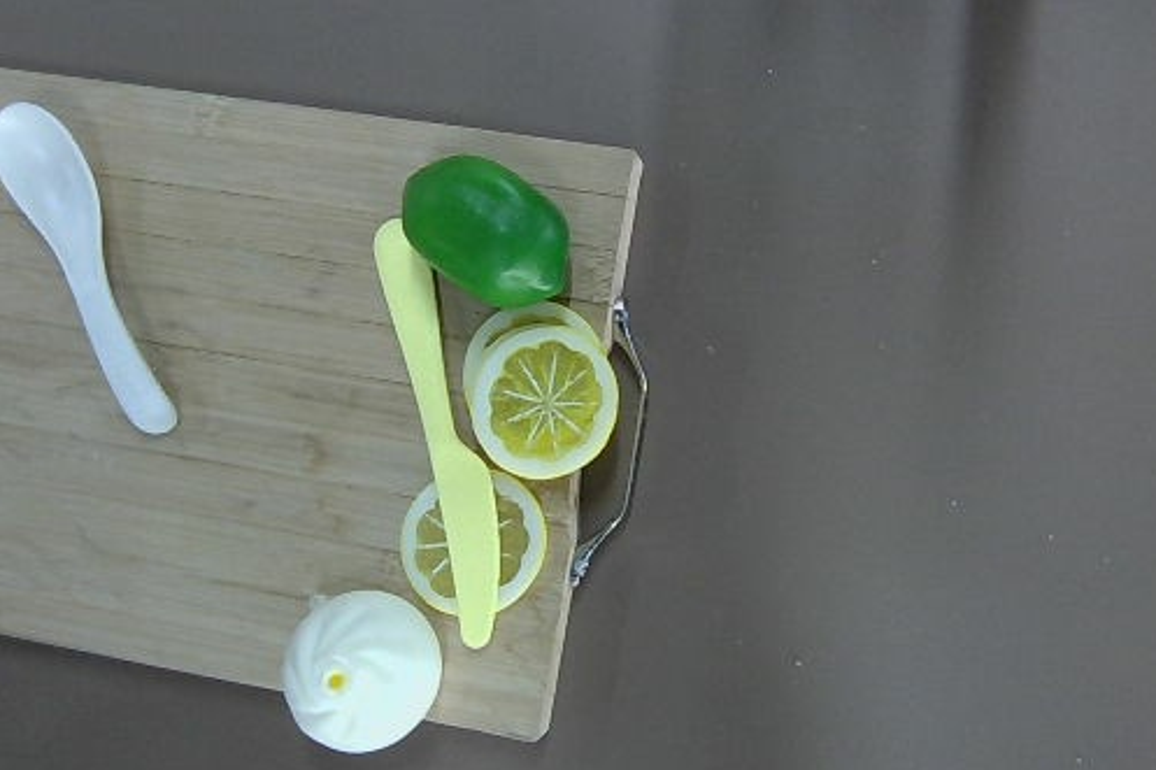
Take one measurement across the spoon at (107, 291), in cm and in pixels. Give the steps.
True size ≈ 14.8 cm
Opposite edges: (8, 105), (176, 419)
Size in the image = √((176 − 8)² + (419 − 105)²) = 356 px
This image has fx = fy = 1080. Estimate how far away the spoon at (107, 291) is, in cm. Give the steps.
Depth = focal length × true size ÷ size in the image = 1080 × 14.8 ÷ 356 = 44.9 cm
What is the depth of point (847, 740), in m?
0.420
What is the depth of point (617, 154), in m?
0.438
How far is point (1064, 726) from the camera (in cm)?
41.2
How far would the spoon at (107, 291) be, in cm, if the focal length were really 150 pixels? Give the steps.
Depth = focal length × true size ÷ size in the image = 150 × 14.8 ÷ 356 = 6.2 cm
